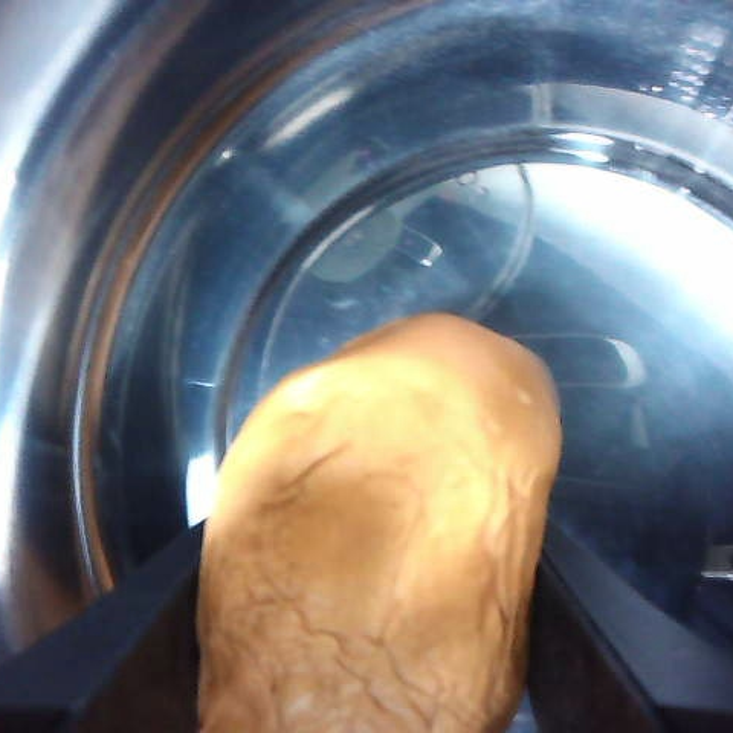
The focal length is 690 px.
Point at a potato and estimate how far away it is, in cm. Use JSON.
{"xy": [377, 504], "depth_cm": 9.1}
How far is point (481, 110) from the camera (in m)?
0.148
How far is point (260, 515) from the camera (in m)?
0.094
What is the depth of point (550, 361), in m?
0.167
